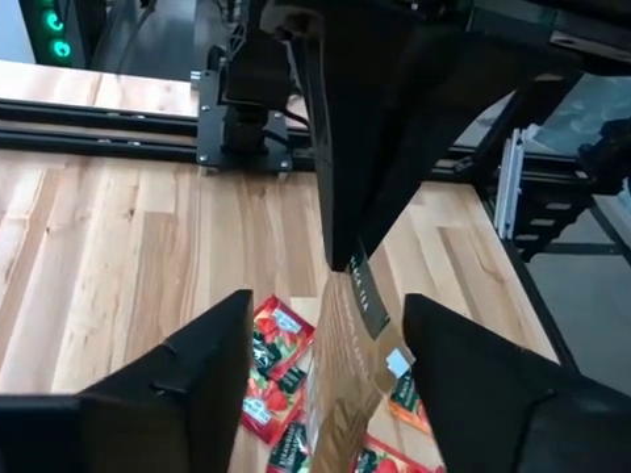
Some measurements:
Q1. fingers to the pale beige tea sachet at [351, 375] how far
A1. 15 millimetres away.

